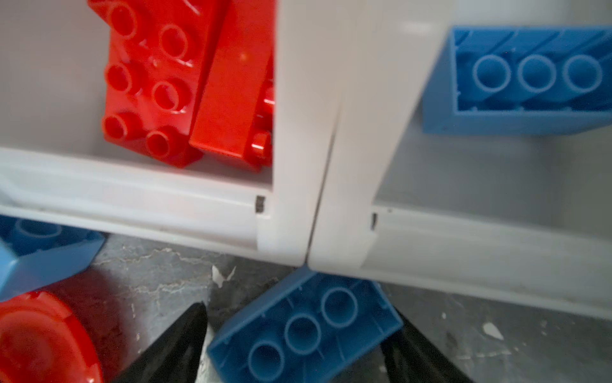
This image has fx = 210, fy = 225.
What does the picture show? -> Red and blue toy bricks lie in two white bins and on a scuffed grey surface, with dark gripper fingers around one blue brick and a round red object at the lower left.
How far off is the containers at x=166, y=198 from whoever took this picture (mm)? Leave out the unit. -> 61
Is the point at x=542, y=357 at less than 47 millimeters from the camera? Write 1 for yes and 0 for no. -> 0
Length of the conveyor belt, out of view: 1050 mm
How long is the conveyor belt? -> 1050 mm
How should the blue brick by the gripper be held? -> Firmly, by its opposite sides.
If I'm looking through this camera, how far away is the point at x=375, y=267 (mm)? Leave out the unit. -> 63
